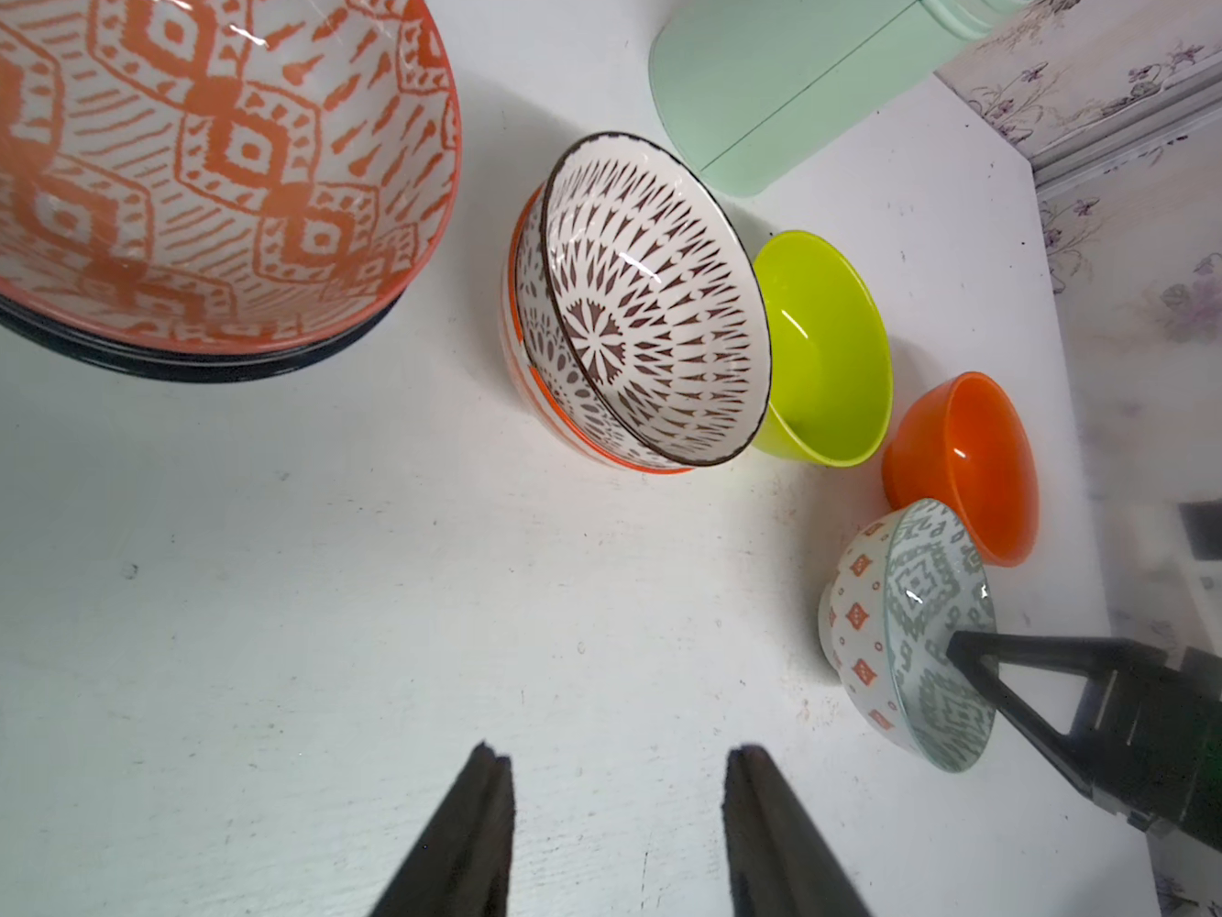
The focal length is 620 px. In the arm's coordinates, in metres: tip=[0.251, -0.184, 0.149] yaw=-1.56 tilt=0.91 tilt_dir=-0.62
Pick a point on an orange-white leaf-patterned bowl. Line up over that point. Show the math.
Orange-white leaf-patterned bowl: at (131, 87)
Where the gripper would land: (368, 671)
Error right in the picture ~ -0.082 m
Error up in the picture ~ 0.146 m
Picture right, in the arm's axes = (cos(yaw), sin(yaw)) = (cos(-1.56), sin(-1.56)) = (0.011, -1.000)
Picture up, in the arm's axes = (-sin(yaw), cos(yaw)) = (1.000, 0.011)
Move = error right * picture right + error up * picture up = -0.082 * (0.011, -1.000) + 0.146 * (1.000, 0.011) = (0.145, 0.084) m
Goal = tip + move = (0.251, -0.184) + (0.145, 0.084) = (0.396, -0.100) m
Distance to move = sqrt(0.145**2 + 0.084**2) = 0.168 m
Lined up before moving (within 0.02 m)? 0.168 >= 0.02, so no
